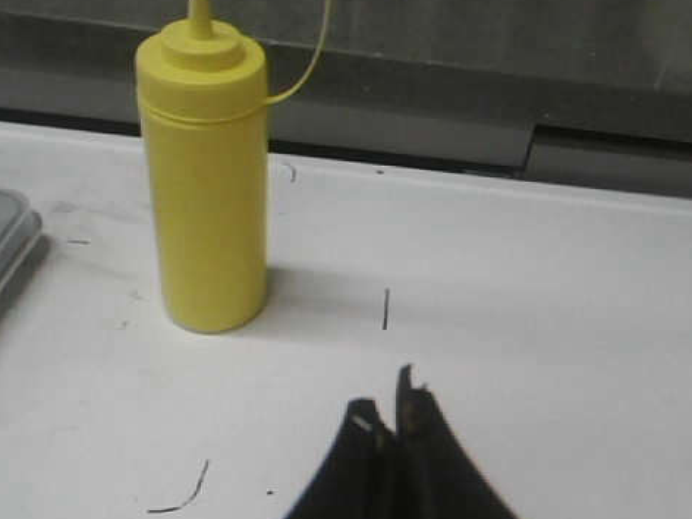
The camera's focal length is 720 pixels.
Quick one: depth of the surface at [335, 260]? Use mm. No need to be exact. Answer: 501 mm.
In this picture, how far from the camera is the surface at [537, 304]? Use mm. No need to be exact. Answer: 482 mm.
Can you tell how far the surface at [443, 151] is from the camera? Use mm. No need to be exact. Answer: 591 mm.
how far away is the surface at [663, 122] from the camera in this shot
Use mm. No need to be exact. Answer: 533 mm.
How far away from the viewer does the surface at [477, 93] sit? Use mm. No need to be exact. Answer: 534 mm.
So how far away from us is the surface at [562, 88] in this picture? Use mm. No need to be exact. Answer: 525 mm.
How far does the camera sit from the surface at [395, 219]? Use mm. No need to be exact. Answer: 541 mm.
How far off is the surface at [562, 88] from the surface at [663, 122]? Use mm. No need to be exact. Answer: 83 mm.
